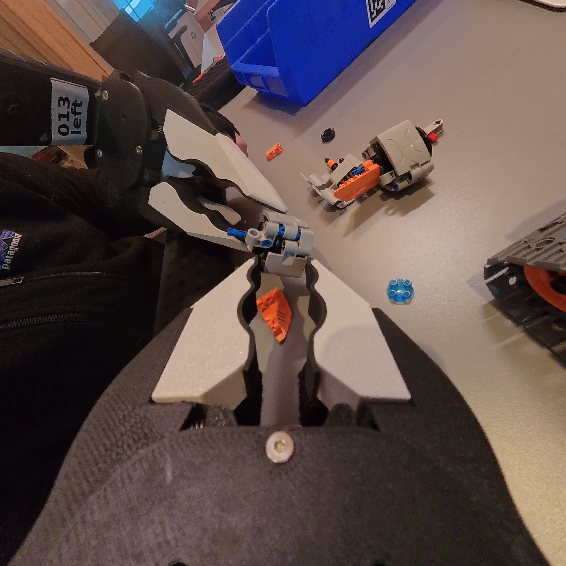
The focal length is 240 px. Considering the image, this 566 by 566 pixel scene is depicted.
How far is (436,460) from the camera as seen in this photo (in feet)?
0.167

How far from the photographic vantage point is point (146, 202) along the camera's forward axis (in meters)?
0.190

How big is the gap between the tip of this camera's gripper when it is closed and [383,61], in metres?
0.305

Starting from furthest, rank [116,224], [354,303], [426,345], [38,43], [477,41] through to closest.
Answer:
[38,43]
[116,224]
[477,41]
[426,345]
[354,303]

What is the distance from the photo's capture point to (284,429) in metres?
0.053

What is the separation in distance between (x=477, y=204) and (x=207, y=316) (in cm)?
18.0

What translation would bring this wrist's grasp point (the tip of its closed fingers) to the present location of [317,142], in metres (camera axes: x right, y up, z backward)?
(0.040, 0.148, -0.124)

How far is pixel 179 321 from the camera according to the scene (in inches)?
3.39

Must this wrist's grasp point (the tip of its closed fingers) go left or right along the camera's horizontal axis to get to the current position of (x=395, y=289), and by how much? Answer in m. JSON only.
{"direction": "right", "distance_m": 0.073}

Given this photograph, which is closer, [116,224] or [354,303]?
[354,303]

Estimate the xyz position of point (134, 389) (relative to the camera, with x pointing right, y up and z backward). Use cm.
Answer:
(-4.0, -2.9, -6.4)

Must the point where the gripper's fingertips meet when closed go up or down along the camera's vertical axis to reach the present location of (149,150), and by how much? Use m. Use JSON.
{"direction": "up", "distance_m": 0.082}

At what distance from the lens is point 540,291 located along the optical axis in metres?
0.111

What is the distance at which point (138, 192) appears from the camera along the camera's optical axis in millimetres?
191

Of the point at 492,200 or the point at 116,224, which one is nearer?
the point at 492,200

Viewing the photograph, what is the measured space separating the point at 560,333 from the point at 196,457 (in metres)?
0.155

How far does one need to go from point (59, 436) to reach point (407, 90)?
0.427 metres

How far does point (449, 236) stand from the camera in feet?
0.508

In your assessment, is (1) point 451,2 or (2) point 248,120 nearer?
(1) point 451,2

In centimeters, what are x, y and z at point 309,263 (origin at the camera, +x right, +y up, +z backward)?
(1.4, 1.0, -12.5)

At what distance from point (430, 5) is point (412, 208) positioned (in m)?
0.307

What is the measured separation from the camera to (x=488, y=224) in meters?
0.146

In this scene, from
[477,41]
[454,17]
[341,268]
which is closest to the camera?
[341,268]

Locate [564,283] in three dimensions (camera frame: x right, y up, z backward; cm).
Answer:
(11.5, 0.0, -9.7)

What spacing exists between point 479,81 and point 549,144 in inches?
3.74

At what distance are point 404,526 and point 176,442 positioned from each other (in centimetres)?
4.4

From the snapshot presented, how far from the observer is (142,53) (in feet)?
6.346
